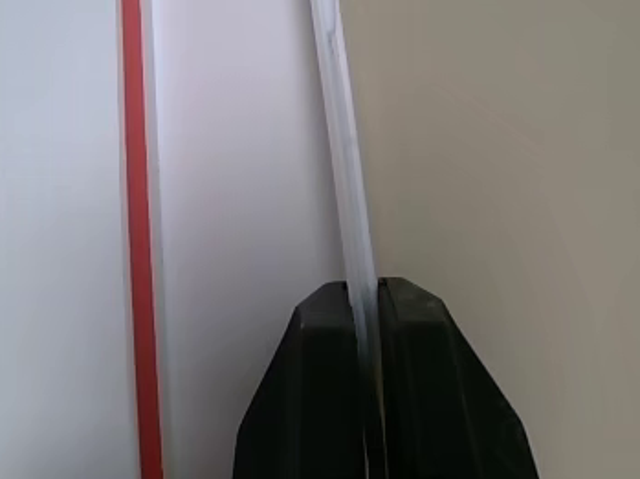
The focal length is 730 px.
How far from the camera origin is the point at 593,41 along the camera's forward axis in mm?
125

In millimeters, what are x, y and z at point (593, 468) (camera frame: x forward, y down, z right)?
(102, 33, 39)

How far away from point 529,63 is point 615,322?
4.6 centimetres

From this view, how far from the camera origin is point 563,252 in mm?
113

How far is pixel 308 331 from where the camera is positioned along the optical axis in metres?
0.10

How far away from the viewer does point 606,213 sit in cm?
11.4

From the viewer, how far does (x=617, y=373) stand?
106 millimetres

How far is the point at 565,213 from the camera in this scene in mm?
115

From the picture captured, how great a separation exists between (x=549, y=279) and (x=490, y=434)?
0.04 meters

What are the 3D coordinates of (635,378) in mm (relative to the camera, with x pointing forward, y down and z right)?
(106, 21, 47)

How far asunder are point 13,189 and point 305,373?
0.08 meters

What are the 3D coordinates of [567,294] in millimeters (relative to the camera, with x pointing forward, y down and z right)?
(111, 9, 38)

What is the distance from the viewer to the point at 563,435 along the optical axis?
105 mm

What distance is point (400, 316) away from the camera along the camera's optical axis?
101mm

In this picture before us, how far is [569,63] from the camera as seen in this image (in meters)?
0.12
